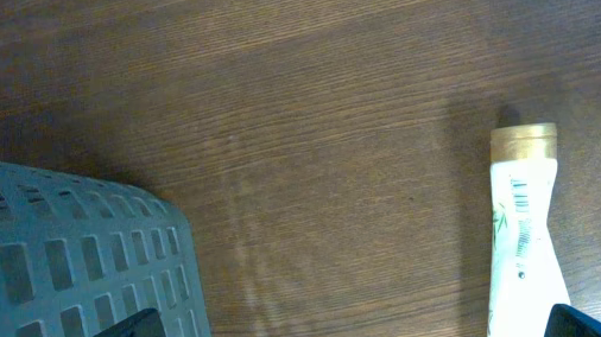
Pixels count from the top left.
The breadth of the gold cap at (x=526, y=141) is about 2.5cm.
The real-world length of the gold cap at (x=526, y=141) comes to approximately 4.7cm.
